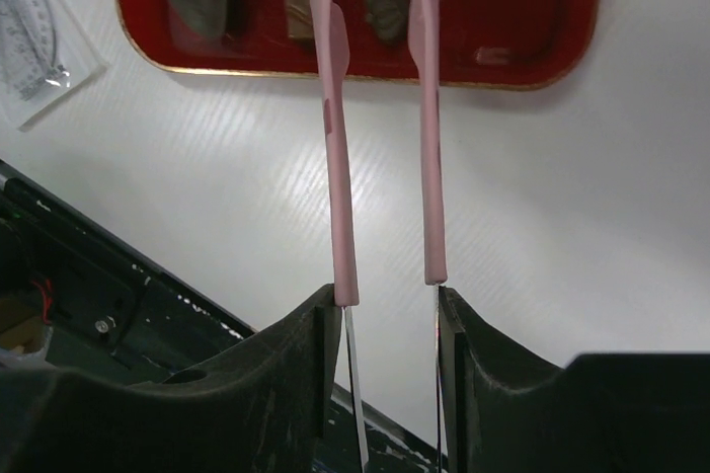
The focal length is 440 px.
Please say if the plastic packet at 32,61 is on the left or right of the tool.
Left.
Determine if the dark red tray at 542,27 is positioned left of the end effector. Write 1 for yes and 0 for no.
0
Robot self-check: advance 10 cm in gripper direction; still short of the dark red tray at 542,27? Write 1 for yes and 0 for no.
1
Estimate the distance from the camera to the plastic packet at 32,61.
Estimated at 26.3 cm.
